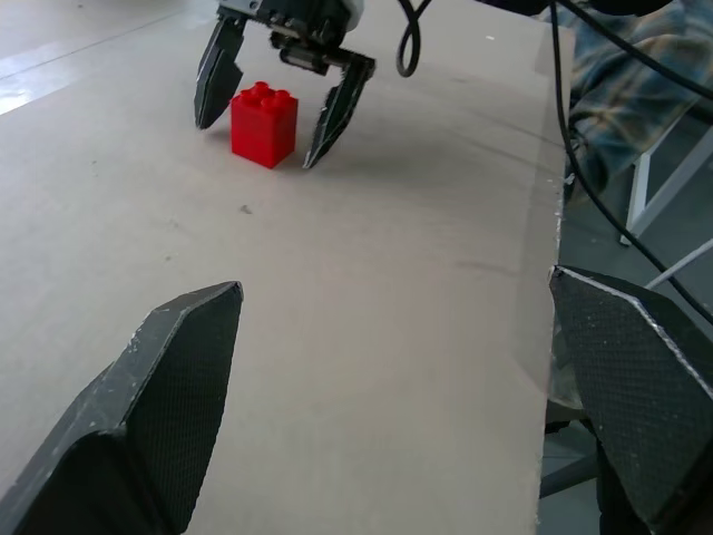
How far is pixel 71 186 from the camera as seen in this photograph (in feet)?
0.742

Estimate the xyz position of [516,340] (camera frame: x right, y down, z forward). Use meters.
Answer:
(0.076, 0.034, 0.208)

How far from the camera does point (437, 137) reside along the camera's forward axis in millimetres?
333

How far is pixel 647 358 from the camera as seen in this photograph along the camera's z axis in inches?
2.66

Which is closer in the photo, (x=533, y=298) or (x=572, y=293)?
(x=572, y=293)

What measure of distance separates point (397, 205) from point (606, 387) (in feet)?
0.646

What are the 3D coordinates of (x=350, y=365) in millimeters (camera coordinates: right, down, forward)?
(-3, 40, 181)

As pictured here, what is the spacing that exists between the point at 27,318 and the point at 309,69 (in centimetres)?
21.2

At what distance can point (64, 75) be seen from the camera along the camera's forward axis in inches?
11.90

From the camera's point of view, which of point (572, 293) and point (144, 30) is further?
point (144, 30)

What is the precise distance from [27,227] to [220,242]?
87 millimetres

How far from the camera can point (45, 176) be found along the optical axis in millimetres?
228

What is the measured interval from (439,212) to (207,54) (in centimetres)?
17.6

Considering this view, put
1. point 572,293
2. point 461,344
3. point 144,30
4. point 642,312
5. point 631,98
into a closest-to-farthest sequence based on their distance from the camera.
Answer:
point 642,312 < point 572,293 < point 461,344 < point 144,30 < point 631,98

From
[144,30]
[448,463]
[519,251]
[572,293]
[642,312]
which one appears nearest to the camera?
[642,312]

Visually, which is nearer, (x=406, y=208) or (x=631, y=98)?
(x=406, y=208)

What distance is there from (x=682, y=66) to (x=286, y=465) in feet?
2.623

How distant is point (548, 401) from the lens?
0.191 m

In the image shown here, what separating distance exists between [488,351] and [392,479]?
0.077 m

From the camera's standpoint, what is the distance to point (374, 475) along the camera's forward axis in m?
0.151

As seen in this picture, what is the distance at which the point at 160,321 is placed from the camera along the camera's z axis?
7.1 centimetres

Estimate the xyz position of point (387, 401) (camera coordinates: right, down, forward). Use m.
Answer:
(0.012, 0.052, 0.172)

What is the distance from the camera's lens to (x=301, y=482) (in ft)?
0.476
